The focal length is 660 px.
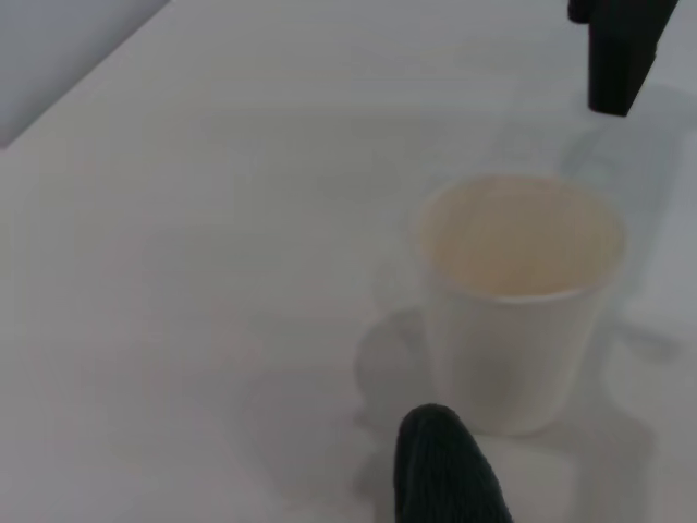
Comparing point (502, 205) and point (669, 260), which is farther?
point (669, 260)

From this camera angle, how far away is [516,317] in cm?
20.3

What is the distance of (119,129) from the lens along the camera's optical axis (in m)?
0.461

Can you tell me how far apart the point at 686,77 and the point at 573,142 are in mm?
133

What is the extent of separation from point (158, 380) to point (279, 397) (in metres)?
0.054

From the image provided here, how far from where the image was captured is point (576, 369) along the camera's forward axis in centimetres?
27.9

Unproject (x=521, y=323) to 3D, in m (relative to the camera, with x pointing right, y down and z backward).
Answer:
(0.055, 0.018, -0.205)

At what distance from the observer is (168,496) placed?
0.242m

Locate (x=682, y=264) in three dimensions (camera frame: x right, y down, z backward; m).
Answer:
(0.166, 0.000, -0.326)

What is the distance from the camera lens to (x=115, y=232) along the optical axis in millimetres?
369

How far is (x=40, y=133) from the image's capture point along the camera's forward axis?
0.461 meters

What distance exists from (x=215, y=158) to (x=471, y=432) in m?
0.252

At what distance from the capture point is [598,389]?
270 millimetres

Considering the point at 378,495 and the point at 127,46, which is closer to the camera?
the point at 378,495

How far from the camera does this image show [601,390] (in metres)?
0.270

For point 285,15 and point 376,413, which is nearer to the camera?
point 376,413

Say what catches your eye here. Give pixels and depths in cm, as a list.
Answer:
- cream-white cup (522, 300): 19.8 cm

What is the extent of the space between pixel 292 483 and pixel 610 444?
4.69 inches
